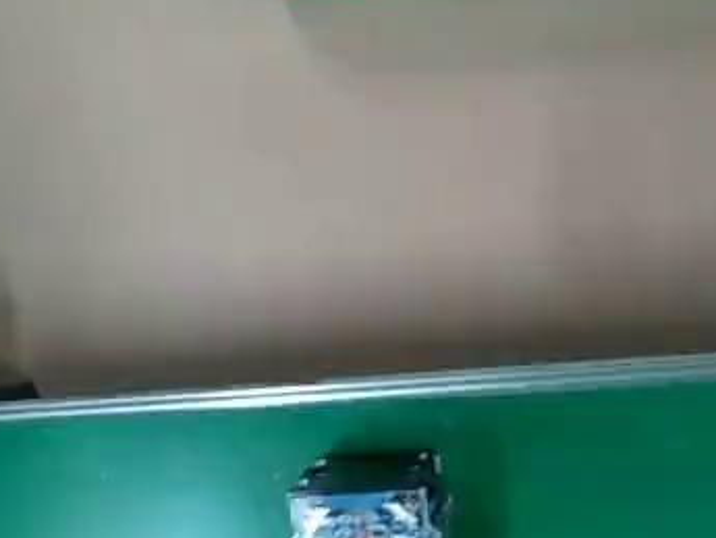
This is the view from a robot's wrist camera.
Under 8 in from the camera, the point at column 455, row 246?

No

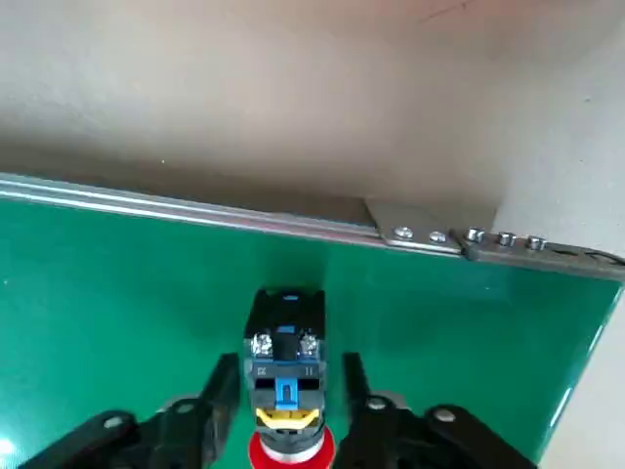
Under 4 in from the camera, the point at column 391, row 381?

No

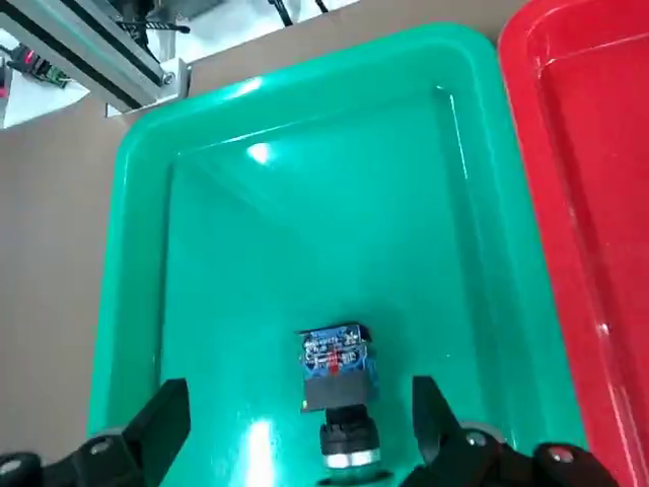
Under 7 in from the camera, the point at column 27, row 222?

No

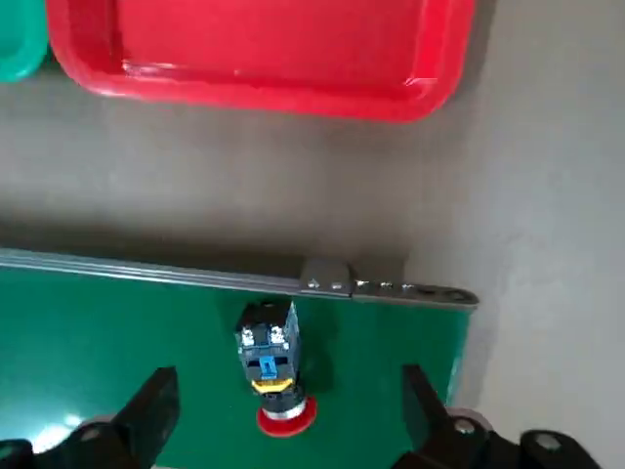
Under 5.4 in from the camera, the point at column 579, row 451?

Yes

